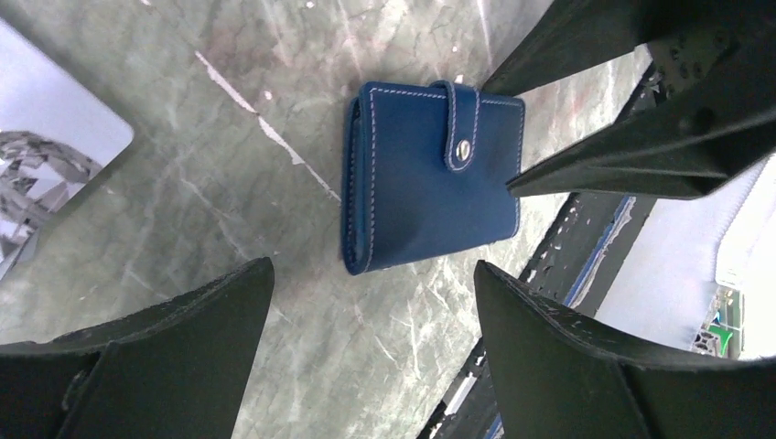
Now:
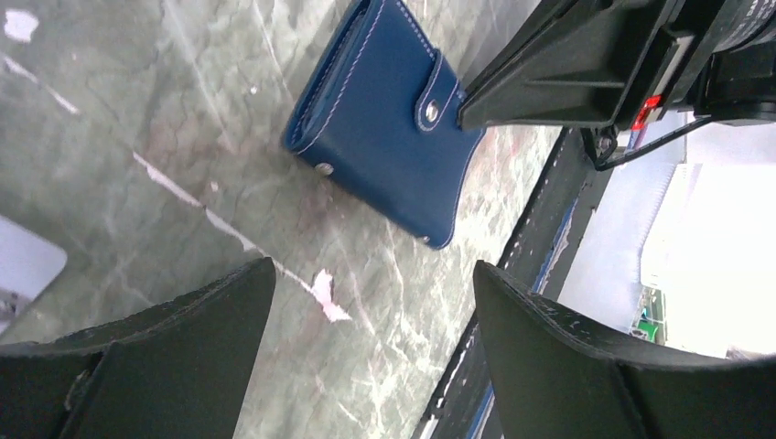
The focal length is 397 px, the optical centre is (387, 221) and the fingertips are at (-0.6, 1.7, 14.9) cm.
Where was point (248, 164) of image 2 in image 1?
[301, 78]
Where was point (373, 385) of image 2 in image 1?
[412, 327]
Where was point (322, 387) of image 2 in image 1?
[361, 317]
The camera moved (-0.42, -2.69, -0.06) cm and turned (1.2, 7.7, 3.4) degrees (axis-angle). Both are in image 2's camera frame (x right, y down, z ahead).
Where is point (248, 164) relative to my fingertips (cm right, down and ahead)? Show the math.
Same point in image 1: (301, 78)
Lens distortion: small
With the camera's turn undone = (301, 78) rotated by (-1.2, -7.7, -3.4) degrees = (235, 89)
Shift in y = 89 - 164 = -75 px
Pixels from centre = 89 - 221 = -132 px
Depth = (focal length * move down - pixels from centre * move ahead) / shift = (397 * (-2.69) - (-132) * (-0.06)) / (-75) = (-1067.93 - 7.92) / (-75) = -1075.85 / (-75) = 14.3 cm
Right of the camera = (x - centre x) * depth / focal length = (248 - 387) * 14.3 / 397 = -5.0 cm
Down from the camera = (y - centre y) * depth / focal length = (164 - 221) * 14.3 / 397 = -2.1 cm
From the fingertips = (right, down, depth) - fingertips = (-5.0, -2.1, 14.3) - (-0.6, 1.7, 14.9) = (-4.4, -3.8, -0.6) cm
Is that point where the fingertips would close? no
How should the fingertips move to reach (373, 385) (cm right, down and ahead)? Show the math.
Same point in image 1: (412, 327)
Lens distortion: small
With the camera's turn undone = (412, 327) rotated by (-1.2, -7.7, -3.4) degrees = (365, 336)
Shift in y = 336 - 385 = -49 px
Pixels from centre = 336 - 221 = 115 px
Depth = (focal length * move down - pixels from centre * move ahead) / shift = (397 * (-2.69) - 115 * (-0.06)) / (-49) = (-1067.93 - (-6.9)) / (-49) = -1061.03 / (-49) = 21.7 cm
Right of the camera = (x - centre x) * depth / focal length = (373 - 387) * 21.7 / 397 = -0.8 cm
Down from the camera = (y - centre y) * depth / focal length = (385 - 221) * 21.7 / 397 = 9.0 cm
From the fingertips = (right, down, depth) - fingertips = (-0.8, 9.0, 21.7) - (-0.6, 1.7, 14.9) = (-0.2, 7.3, 6.8) cm
Is that point where the fingertips would close? no
